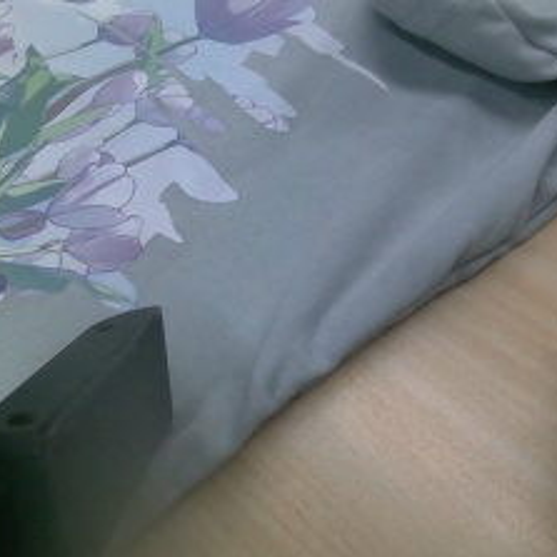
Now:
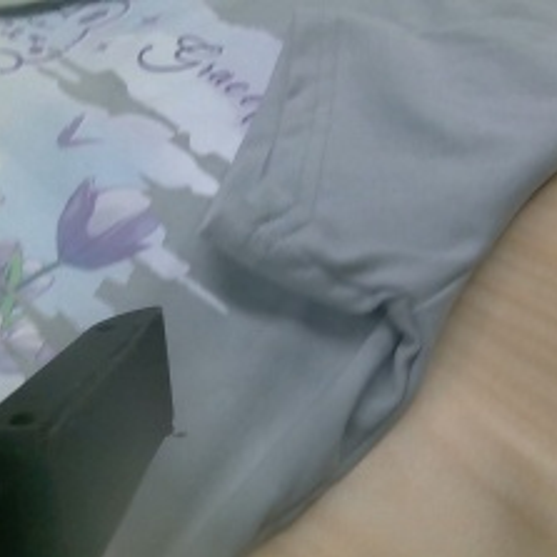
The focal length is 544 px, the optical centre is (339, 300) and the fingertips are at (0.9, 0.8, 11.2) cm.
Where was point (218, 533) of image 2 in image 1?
[411, 264]
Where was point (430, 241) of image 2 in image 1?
out of view
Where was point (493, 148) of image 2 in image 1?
out of view
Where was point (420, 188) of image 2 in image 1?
out of view
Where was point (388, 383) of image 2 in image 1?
out of view
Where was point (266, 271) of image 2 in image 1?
[444, 31]
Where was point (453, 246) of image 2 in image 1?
out of view
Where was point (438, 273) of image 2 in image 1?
out of view
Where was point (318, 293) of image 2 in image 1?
[505, 52]
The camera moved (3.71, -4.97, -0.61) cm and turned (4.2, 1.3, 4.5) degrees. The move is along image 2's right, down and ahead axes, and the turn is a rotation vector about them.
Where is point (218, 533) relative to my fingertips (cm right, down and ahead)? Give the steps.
In image 1: (411, 264)
Lens distortion: small
Corrected for the turn = (411, 264) rotated by (-4.2, -1.3, -4.5) degrees = (397, 299)
Disparity in y = 299 - 533 = -234 px
Pixels from centre = 299 - 300 = -1 px
Depth = (focal length * move down - pixels from centre * move ahead) / disparity = (544 * (-4.97) - (-1) * (-0.61)) / (-234) = (-2703.68 - 0.61) / (-234) = -2704.29 / (-234) = 11.6 cm
Right of the camera = (x - centre x) * depth / focal length = (218 - 339) * 11.6 / 544 = -2.6 cm
Down from the camera = (y - centre y) * depth / focal length = (533 - 300) * 11.6 / 544 = 5.0 cm
From the fingertips = (right, down, depth) - fingertips = (-2.6, 5.0, 11.6) - (0.9, 0.8, 11.2) = (-3.5, 4.2, 0.4) cm
Is that point where the fingertips would close? no
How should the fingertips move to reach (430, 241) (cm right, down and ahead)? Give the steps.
In image 1: out of view, so can't triangulate
Depth ≈ 14.8 cm
Right of the camera = (x - centre x) * depth / focal length = (430 - 339) * 14.8 / 544 = 2.5 cm
Down from the camera = (y - centre y) * depth / focal length = (241 - 300) * 14.8 / 544 = -1.6 cm
From the fingertips = (right, down, depth) - fingertips = (2.5, -1.6, 14.8) - (0.9, 0.8, 11.2) = (1.6, -2.4, 3.6) cm
Is that point where the fingertips would close? no
